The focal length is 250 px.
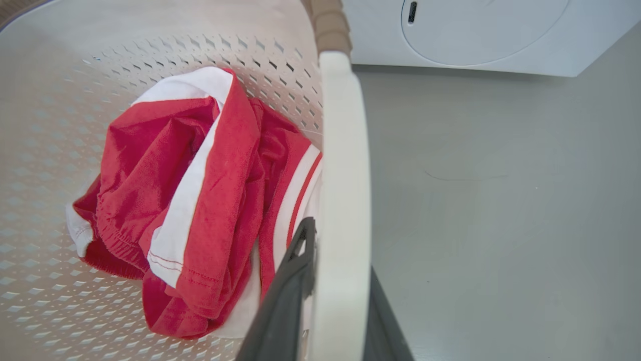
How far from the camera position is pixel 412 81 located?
0.245m

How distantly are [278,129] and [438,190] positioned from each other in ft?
0.488

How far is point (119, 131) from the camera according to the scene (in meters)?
0.172

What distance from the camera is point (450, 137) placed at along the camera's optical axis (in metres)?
0.224

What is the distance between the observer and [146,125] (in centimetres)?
17.2

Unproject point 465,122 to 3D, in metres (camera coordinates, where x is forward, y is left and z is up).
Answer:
(0.223, -0.133, 0.071)

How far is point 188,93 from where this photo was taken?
17.0 cm

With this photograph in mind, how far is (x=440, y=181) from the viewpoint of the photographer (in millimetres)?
220

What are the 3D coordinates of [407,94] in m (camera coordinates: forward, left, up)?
(0.245, -0.086, 0.105)

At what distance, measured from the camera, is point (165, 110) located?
170mm

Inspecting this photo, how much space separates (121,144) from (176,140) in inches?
1.58

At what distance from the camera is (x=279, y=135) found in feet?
0.586

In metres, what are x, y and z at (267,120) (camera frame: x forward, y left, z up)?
(0.185, 0.041, 0.060)

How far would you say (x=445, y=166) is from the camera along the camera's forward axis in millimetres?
221
